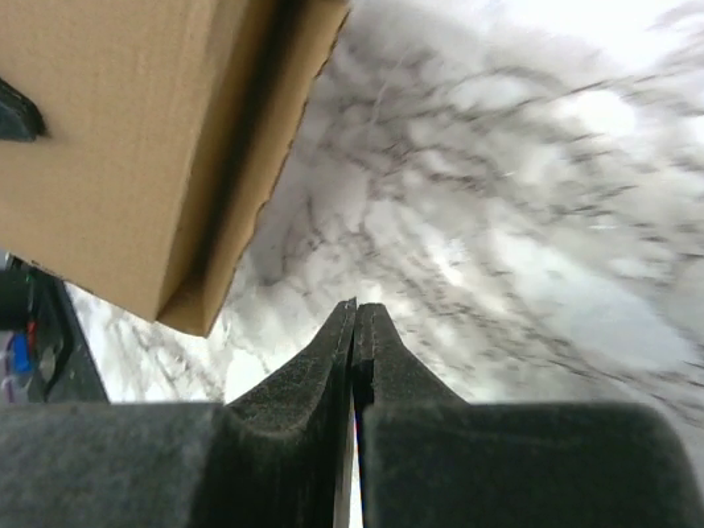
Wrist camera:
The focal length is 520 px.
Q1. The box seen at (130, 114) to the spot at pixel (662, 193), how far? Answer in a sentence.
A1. The box seen at (130, 114) and the spot at pixel (662, 193) sit about 0.165 m from each other.

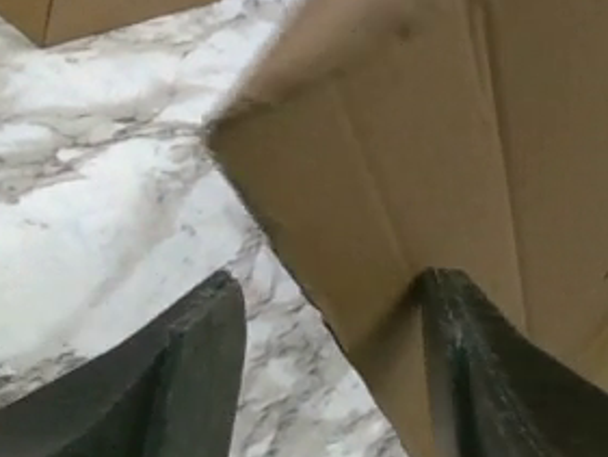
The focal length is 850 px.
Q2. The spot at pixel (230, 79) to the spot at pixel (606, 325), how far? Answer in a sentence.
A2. The spot at pixel (230, 79) and the spot at pixel (606, 325) sit about 0.383 m from each other.

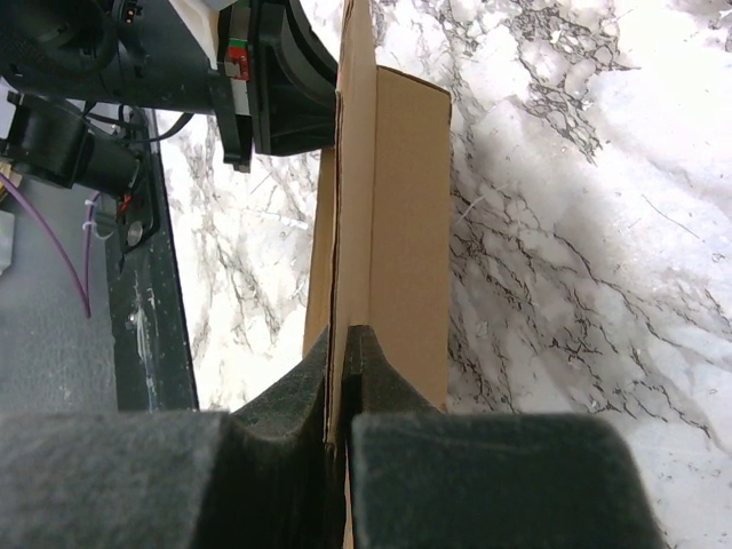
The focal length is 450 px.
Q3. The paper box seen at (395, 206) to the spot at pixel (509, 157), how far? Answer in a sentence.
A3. The paper box seen at (395, 206) and the spot at pixel (509, 157) sit about 0.131 m from each other.

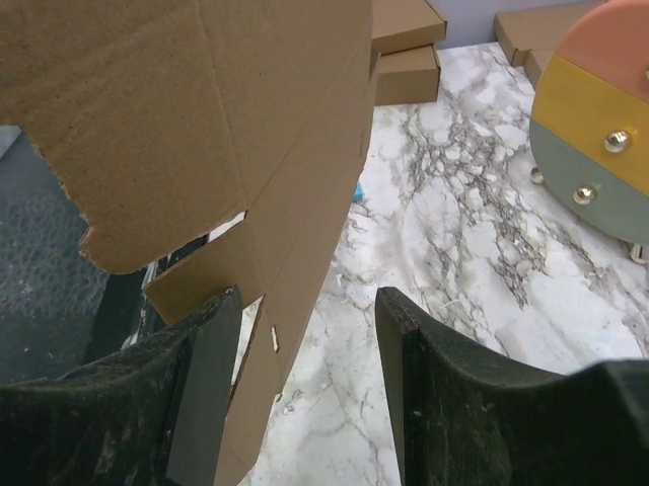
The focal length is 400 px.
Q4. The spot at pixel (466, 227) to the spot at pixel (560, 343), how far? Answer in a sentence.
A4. The spot at pixel (466, 227) and the spot at pixel (560, 343) sit about 0.172 m from each other.

